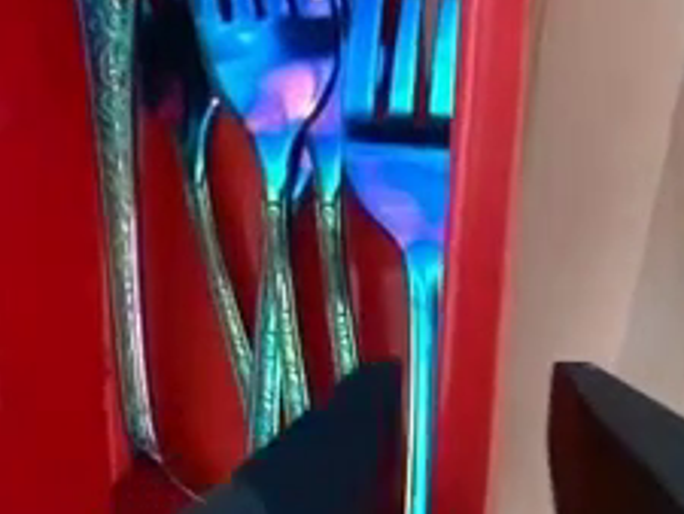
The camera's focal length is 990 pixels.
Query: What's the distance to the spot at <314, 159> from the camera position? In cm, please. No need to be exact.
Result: 18 centimetres
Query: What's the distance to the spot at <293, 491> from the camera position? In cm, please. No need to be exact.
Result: 7 centimetres
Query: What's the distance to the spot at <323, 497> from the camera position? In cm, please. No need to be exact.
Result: 7 centimetres
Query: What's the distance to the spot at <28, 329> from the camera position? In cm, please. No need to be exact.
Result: 18 centimetres
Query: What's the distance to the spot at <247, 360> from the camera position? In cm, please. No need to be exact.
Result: 19 centimetres
